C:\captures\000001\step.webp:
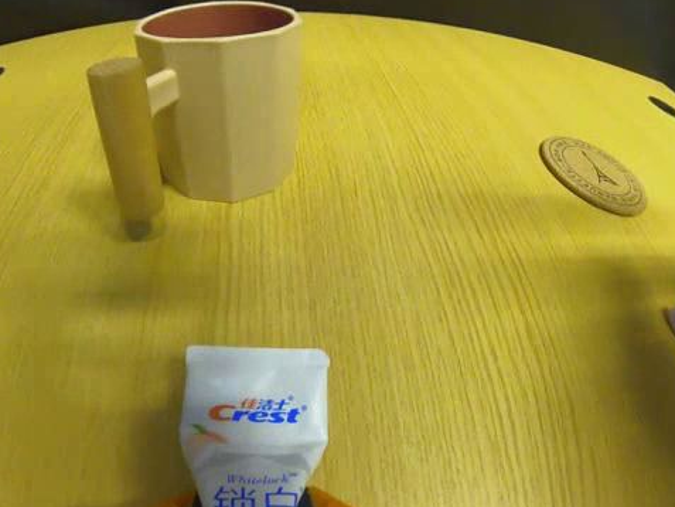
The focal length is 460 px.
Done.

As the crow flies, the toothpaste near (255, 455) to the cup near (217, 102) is 162 mm.
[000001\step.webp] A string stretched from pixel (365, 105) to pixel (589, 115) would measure 240 mm.
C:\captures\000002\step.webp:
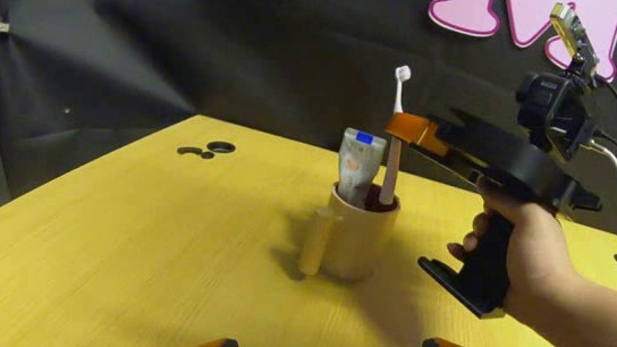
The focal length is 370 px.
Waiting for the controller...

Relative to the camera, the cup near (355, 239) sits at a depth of 365 mm.
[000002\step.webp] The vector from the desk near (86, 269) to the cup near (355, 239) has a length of 286 mm.
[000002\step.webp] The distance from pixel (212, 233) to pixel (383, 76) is 406 mm.
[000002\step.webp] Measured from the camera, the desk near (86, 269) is 312 mm away.
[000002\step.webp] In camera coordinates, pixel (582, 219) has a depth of 615 mm.
